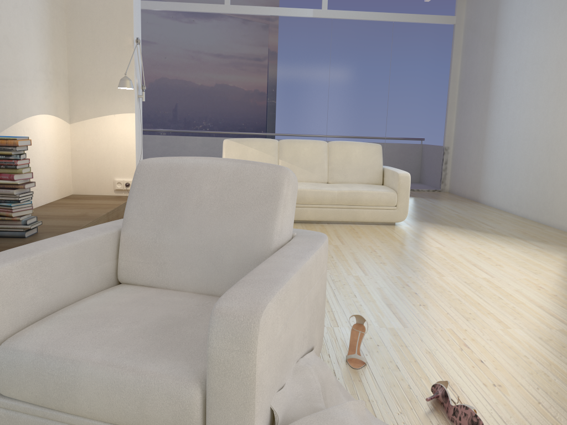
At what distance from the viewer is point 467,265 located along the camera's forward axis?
12.3 ft

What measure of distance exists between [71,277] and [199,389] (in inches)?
28.1

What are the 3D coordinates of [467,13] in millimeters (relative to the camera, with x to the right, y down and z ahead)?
(2927, -3183, 7830)

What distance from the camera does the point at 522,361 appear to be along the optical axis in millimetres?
2172

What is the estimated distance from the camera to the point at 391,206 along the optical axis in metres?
5.19

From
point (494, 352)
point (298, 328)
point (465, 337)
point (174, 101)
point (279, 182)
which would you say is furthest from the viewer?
point (174, 101)

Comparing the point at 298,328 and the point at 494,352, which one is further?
the point at 494,352

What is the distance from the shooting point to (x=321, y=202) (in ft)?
16.8

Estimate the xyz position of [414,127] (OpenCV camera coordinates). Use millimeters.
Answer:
(2194, -1433, 8226)

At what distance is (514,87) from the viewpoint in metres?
6.34

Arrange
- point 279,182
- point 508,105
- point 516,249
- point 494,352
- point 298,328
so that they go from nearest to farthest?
point 298,328
point 279,182
point 494,352
point 516,249
point 508,105

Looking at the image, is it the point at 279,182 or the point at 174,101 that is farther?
the point at 174,101

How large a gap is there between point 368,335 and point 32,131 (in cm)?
370

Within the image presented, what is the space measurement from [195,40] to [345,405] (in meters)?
12.9

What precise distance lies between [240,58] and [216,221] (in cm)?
1312

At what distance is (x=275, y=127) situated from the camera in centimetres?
810

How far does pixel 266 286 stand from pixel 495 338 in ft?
5.37

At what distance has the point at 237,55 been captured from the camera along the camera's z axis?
13961 millimetres

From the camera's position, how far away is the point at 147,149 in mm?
9121

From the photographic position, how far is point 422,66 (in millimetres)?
8065

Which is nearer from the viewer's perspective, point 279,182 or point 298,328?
point 298,328

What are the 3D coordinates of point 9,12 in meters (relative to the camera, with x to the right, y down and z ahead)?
(-2.25, -1.65, 4.04)

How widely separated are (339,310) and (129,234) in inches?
51.9
